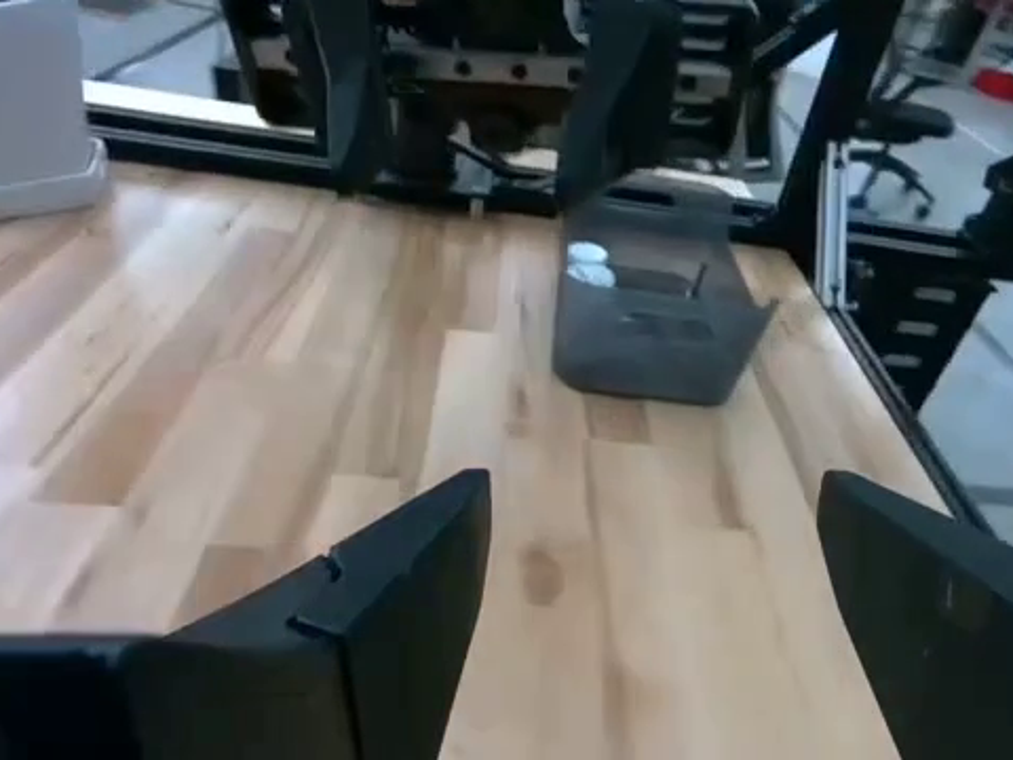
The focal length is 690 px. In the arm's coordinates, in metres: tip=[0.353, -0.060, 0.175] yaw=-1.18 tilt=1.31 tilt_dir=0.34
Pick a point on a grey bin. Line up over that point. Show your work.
Grey bin: at (659, 334)
Spot straight below the gripper: below the image
Offset right in the image ≈ 0.047 m
Offset up in the image ≈ 0.284 m
Image right, in the arm's axes = (cos(yaw), sin(yaw)) = (cos(-1.18), sin(-1.18)) = (0.381, -0.925)
Image up, in the arm's axes = (-sin(yaw), cos(yaw)) = (0.925, 0.381)
Move = offset right × image right + offset up × image up = 0.047 × (0.381, -0.925) + 0.284 × (0.925, 0.381) = (0.281, 0.065) m
Goal = tip + move = (0.353, -0.060) + (0.281, 0.065) = (0.634, 0.005) m
Length of the move = √(0.281² + 0.065²) = 0.288 m
Lined up already (within 0.02 m)? 0.288 ≥ 0.02, so no
